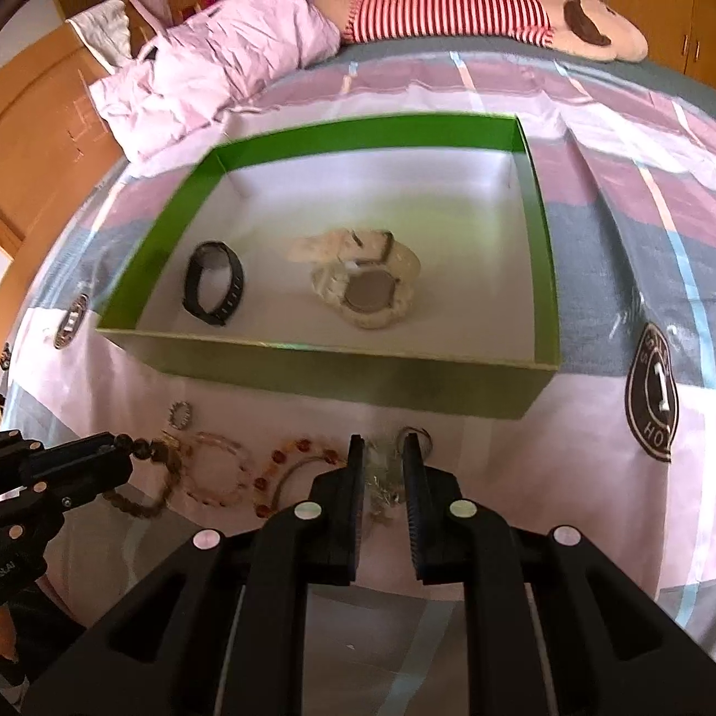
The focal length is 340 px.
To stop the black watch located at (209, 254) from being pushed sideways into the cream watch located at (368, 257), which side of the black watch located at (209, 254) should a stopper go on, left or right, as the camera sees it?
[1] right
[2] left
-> 1
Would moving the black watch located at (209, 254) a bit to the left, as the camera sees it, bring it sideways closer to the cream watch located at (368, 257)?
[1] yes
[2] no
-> 2
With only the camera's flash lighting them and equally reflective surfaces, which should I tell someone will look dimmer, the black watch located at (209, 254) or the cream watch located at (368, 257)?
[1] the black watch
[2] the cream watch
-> 1
